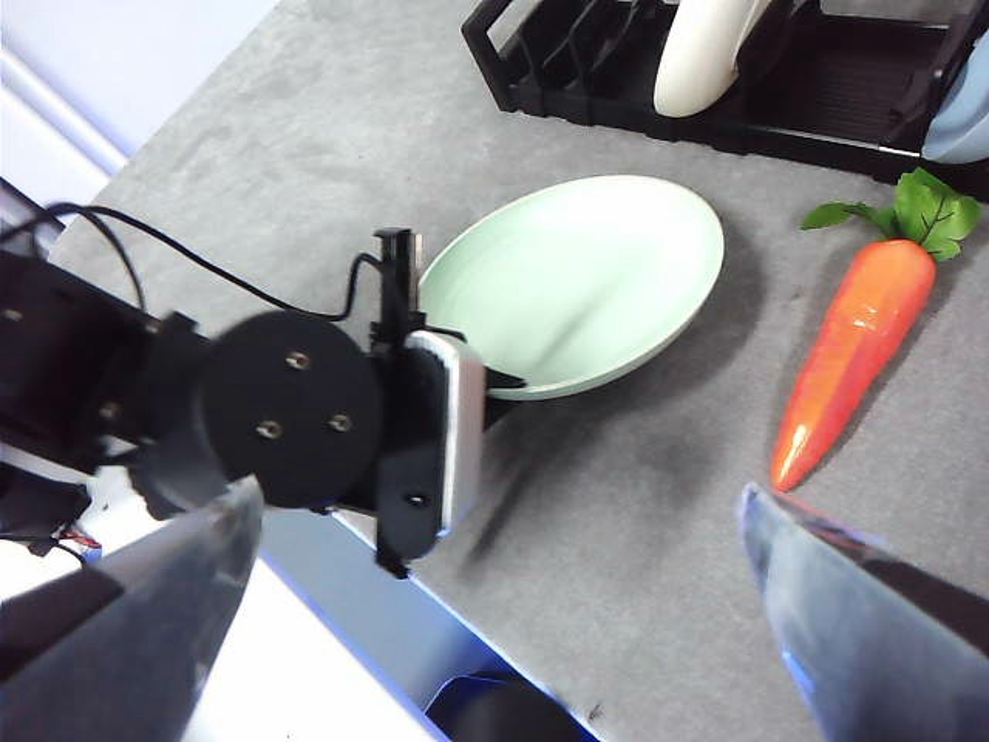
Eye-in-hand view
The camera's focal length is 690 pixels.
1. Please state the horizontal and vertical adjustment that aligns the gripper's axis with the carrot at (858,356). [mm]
Right 173mm, down 46mm
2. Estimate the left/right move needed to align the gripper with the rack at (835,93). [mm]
Right 214mm
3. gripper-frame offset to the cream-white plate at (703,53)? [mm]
Right 107mm, up 94mm, forward 296mm
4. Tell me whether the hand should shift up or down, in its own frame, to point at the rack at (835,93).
Up
